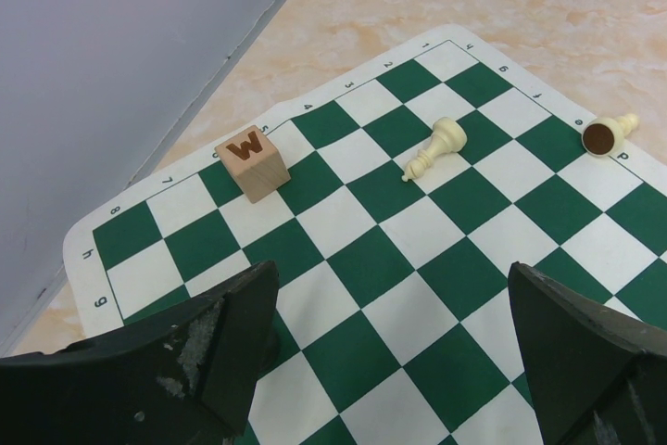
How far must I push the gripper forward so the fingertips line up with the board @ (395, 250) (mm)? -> Something like 55mm.
